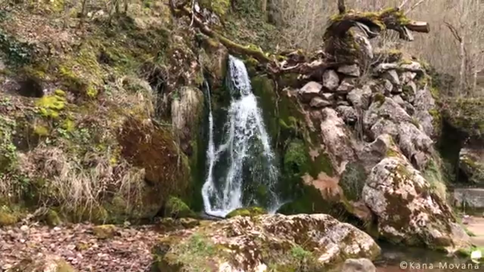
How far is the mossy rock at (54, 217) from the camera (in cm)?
684.0
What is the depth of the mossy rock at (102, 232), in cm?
676.6
